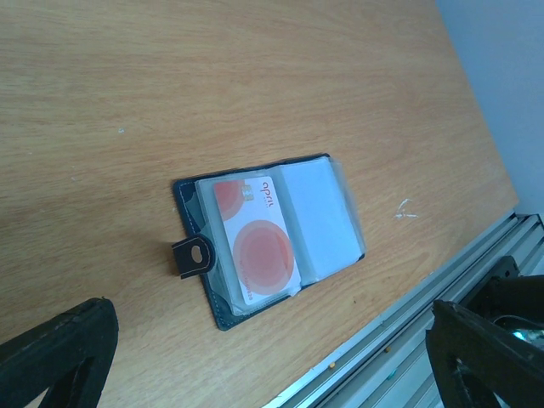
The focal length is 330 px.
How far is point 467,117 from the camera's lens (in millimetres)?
566

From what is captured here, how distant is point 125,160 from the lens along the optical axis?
209 mm

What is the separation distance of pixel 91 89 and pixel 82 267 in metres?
0.111

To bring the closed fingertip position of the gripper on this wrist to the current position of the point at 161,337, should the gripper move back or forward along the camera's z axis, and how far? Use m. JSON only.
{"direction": "forward", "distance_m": 0.098}

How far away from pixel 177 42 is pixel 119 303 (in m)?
0.196

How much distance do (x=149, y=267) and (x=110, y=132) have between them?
3.48 inches

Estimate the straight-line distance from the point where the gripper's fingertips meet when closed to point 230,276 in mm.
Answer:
127

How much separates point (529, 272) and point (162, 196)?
59.3 cm

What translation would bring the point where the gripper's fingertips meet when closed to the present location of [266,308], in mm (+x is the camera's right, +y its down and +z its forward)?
(-3, 41, 137)

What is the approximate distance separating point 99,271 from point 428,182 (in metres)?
0.390

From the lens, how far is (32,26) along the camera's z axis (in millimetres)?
200

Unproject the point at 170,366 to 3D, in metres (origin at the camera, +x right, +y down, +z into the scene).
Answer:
(-0.057, 0.096, 0.192)

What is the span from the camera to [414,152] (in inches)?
16.71

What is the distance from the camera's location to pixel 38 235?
6.78 inches

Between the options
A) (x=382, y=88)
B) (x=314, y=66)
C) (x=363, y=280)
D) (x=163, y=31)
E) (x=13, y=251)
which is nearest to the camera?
(x=13, y=251)

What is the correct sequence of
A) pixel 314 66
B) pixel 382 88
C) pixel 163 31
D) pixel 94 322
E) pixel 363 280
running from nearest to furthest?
pixel 94 322, pixel 163 31, pixel 363 280, pixel 314 66, pixel 382 88

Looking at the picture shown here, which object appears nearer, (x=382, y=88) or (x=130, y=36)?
(x=130, y=36)

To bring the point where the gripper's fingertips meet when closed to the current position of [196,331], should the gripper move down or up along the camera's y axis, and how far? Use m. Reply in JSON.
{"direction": "down", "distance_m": 0.047}

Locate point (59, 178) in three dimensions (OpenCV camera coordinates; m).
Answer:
(-0.118, -0.013, 0.185)

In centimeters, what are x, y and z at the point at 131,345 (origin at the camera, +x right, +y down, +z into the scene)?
(-7.6, 8.0, 18.3)

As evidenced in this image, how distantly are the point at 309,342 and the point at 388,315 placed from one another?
0.108 meters

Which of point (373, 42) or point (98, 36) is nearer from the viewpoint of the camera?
point (98, 36)

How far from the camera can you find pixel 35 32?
200 mm

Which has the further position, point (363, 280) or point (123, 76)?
point (363, 280)

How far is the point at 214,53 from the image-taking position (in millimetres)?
277

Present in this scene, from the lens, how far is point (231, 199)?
0.234m

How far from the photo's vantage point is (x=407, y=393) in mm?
296
